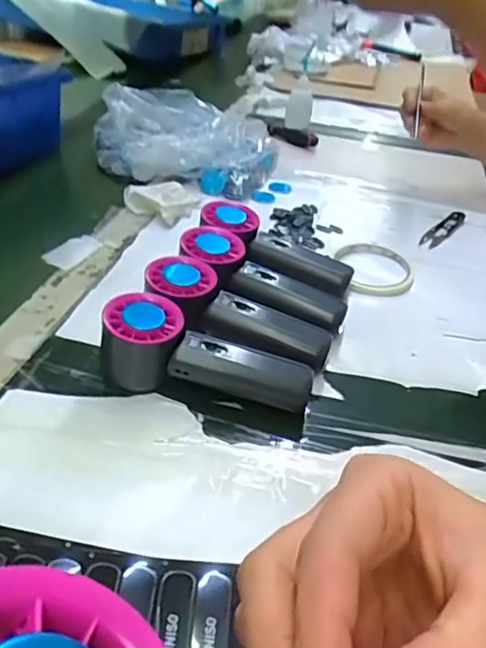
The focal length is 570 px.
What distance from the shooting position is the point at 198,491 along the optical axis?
15.05 inches

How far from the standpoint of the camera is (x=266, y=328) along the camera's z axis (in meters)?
0.470

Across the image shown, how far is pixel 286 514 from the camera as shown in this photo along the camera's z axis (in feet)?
1.226

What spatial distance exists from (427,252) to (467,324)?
5.41 inches

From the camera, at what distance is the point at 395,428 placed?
0.419 meters

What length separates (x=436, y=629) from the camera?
133 millimetres

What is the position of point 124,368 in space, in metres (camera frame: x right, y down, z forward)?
(-0.086, 0.032, 0.419)

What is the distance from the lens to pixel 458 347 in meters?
0.504

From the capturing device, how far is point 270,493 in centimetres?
38.1

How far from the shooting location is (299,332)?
0.476m

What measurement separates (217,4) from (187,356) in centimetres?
176.6

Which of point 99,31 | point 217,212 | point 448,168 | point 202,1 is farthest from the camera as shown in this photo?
point 202,1

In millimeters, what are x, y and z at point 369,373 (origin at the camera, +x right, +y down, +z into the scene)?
(102, 40, 464)

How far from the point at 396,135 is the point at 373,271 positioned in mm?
463

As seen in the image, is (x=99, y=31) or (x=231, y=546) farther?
(x=99, y=31)

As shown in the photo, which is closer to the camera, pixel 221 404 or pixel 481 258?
pixel 221 404

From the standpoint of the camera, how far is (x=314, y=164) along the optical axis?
2.860 feet

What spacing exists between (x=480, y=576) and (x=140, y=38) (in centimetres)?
125.5

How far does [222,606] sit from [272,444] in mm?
126

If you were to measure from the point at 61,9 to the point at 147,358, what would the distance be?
3.372 ft

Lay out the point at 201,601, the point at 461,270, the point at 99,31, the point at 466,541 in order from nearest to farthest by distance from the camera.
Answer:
the point at 466,541
the point at 201,601
the point at 461,270
the point at 99,31

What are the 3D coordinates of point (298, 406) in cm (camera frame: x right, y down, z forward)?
(4.1, 6.1, 42.6)

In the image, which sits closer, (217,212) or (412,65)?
(217,212)
